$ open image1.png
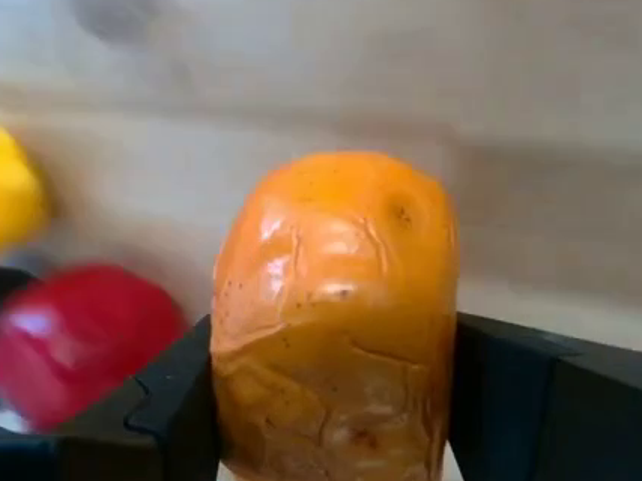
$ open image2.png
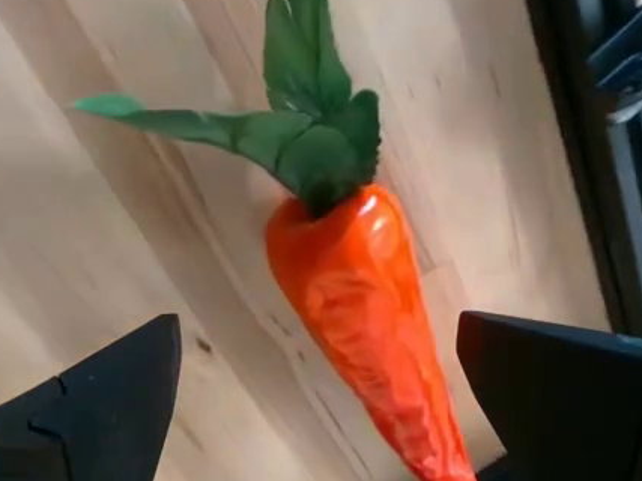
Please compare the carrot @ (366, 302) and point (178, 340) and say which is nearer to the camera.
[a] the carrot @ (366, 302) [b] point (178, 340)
b
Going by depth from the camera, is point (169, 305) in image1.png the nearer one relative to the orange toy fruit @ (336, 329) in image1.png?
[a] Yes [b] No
b
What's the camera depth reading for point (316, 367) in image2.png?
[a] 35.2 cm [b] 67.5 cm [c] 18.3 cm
c
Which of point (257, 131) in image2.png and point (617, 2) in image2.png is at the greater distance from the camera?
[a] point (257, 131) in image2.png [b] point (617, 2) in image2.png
b
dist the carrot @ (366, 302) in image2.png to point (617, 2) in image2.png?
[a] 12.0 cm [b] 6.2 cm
a
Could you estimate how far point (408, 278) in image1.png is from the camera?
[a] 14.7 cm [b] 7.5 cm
b
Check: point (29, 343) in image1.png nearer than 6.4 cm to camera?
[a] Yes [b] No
b
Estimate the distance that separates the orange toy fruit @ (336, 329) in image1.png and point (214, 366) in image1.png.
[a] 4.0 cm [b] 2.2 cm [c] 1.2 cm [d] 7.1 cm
b
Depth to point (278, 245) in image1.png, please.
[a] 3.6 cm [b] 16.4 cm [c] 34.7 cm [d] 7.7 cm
d
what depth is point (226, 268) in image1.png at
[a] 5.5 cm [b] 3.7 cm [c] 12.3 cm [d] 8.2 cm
d
